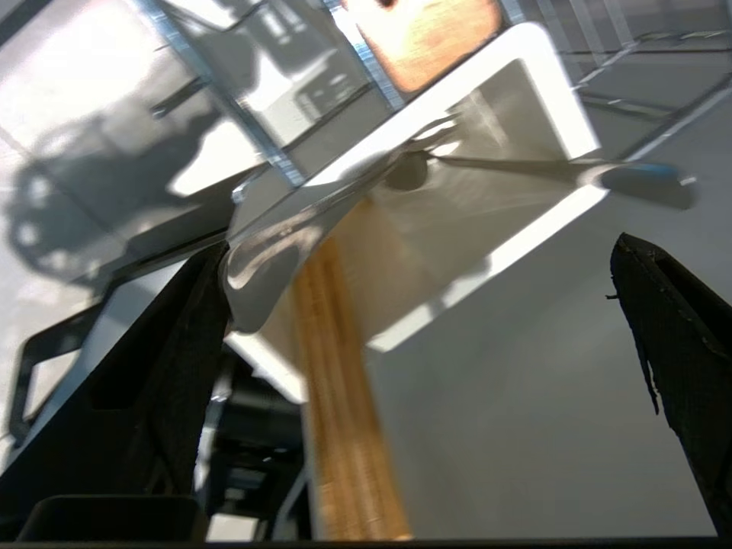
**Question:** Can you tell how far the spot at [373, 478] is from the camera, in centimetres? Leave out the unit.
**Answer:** 16.8

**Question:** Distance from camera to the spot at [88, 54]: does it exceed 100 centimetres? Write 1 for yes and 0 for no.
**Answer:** 0

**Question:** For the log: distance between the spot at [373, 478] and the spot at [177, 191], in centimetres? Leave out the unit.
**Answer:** 65.0

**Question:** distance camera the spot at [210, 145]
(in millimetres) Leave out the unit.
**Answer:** 711

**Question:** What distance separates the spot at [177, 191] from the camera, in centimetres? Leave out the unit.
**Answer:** 72.6

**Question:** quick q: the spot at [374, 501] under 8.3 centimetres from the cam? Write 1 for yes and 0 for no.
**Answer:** 0

